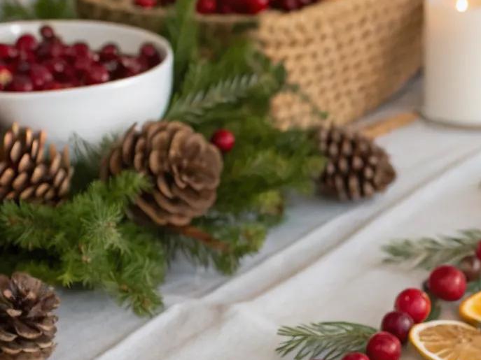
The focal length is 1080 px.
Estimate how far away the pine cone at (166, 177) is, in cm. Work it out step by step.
Edges: (125, 132), (207, 213)
Physical size ≈ 7.3 cm
Size in the image = sqrt((207 - 125)^2 + (213 - 132)^2) = 115 px
Distance from the camera = focal length * physical size / size in the image = 1080 * 7.3 / 115 = 68.6 cm
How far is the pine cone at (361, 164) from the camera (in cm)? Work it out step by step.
Edges: (319, 175), (396, 175)
Physical size ≈ 6.0 cm
Size in the image = 396 - 319 = 77 px
Distance from the camera = focal length * physical size / size in the image = 1080 * 6.0 / 77 = 84.2 cm
